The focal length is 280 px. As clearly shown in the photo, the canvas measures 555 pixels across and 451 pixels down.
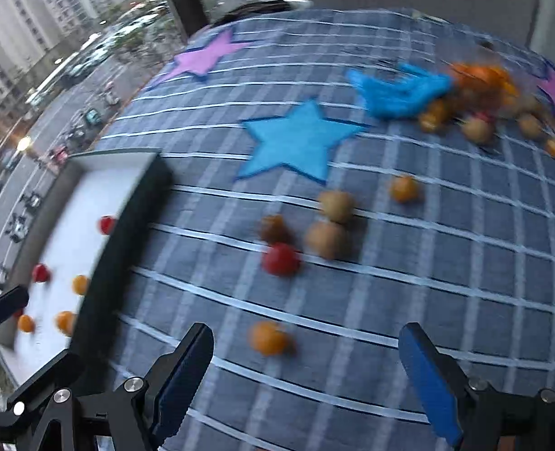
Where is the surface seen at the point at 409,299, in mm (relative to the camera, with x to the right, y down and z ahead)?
(83, 46, 158)

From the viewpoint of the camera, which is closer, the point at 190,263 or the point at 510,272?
the point at 510,272

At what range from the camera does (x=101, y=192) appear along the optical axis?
0.296m

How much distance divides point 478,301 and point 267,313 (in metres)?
0.143

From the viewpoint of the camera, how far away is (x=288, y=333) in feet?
0.551

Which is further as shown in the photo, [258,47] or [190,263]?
[258,47]

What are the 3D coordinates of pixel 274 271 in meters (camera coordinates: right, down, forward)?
(-0.002, 0.029, 0.179)

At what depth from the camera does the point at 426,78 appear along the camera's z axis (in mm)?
232

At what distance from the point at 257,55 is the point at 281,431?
0.458 meters

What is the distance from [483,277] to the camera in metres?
0.150

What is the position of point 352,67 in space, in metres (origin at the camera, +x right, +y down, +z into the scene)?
(0.089, -0.202, 0.303)

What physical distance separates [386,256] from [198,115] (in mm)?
274

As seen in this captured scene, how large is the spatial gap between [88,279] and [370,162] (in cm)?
25.2

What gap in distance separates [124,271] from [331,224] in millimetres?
187

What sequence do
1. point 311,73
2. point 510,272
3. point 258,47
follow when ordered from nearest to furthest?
point 510,272 < point 311,73 < point 258,47

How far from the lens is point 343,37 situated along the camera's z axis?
1.187 ft

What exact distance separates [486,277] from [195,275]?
0.213m

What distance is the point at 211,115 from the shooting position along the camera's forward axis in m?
0.311

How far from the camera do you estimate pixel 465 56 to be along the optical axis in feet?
0.949

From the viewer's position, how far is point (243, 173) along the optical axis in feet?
0.809

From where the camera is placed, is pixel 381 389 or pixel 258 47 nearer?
pixel 381 389

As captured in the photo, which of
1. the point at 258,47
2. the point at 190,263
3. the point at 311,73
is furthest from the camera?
the point at 258,47

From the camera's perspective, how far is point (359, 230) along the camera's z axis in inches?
7.53
